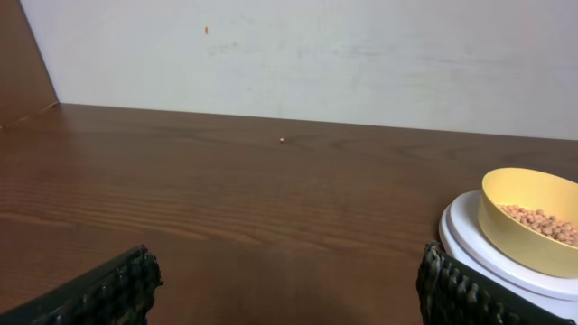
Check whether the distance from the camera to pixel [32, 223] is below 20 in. Yes.
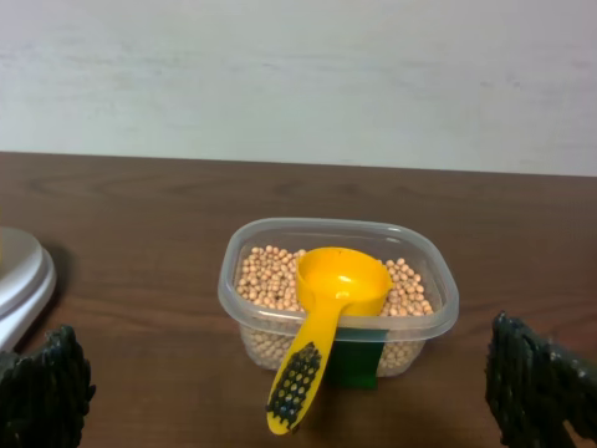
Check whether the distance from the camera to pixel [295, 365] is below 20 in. Yes.
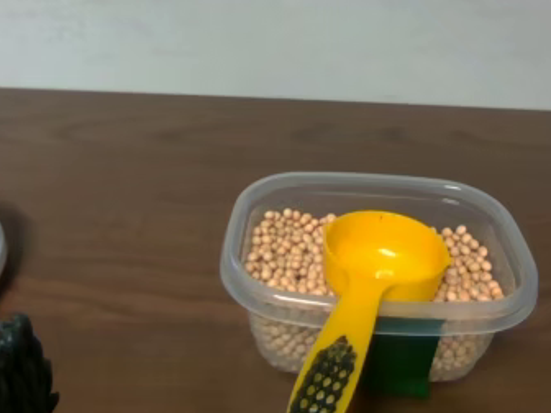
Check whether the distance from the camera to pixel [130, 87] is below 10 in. No.
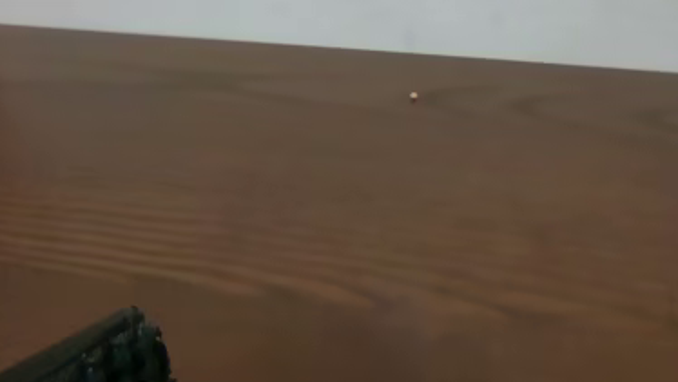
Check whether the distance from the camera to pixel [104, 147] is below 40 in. Yes.
